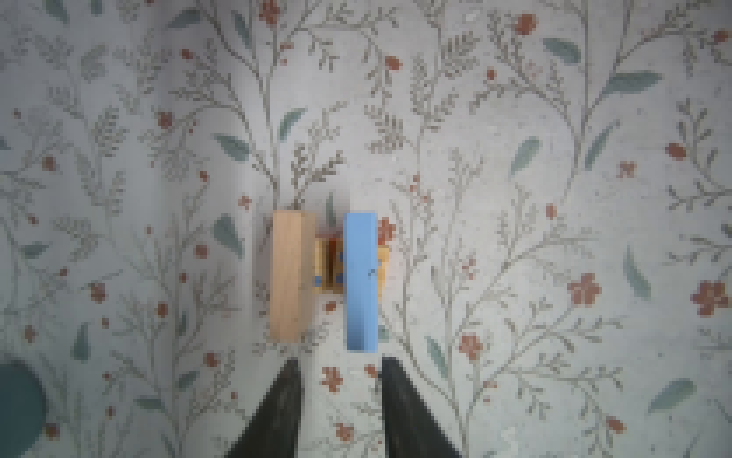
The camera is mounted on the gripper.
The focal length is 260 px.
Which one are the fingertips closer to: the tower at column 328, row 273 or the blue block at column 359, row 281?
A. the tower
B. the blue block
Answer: B. the blue block
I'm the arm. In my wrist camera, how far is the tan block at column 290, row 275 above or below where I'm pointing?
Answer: Up 1.3 centimeters
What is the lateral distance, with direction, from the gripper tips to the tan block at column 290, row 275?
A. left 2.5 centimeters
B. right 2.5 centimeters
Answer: A. left 2.5 centimeters
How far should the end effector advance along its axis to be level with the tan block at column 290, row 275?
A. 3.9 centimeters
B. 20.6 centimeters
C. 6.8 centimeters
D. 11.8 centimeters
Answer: A. 3.9 centimeters
